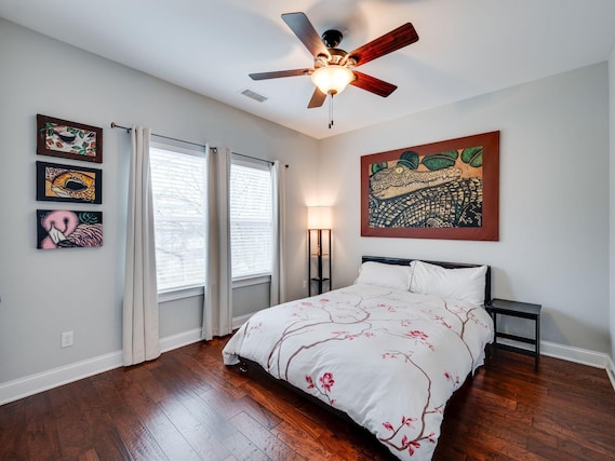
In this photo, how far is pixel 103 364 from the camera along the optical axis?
2.59 meters

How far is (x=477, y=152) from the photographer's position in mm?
3189

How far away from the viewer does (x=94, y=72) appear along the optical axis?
2.54m

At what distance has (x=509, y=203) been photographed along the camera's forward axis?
9.92 feet

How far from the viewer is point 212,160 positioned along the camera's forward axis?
3290 millimetres

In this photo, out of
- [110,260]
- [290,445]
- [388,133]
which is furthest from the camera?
[388,133]

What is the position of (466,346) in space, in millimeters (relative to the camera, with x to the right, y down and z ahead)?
(1157, 841, 2127)

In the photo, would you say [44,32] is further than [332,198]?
No

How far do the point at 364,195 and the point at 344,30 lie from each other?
2.28 metres

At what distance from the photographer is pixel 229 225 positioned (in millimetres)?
3403

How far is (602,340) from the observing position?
258cm

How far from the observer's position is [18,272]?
2198 millimetres

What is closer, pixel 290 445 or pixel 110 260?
pixel 290 445

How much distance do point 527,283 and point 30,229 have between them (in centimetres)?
438

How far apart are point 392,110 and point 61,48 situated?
3.26 metres

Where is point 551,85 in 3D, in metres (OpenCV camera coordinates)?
(2.34, -1.39, 2.79)

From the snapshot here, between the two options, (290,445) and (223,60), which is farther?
(223,60)

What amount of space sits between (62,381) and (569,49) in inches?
192

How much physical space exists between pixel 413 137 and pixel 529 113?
1181 mm

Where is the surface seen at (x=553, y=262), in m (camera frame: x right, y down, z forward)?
(2.36, 0.31, 2.79)

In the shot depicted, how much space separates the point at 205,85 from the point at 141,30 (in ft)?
2.77

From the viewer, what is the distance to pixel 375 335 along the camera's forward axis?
201 centimetres

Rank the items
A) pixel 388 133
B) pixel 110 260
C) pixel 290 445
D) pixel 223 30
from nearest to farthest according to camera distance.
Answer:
pixel 290 445, pixel 223 30, pixel 110 260, pixel 388 133
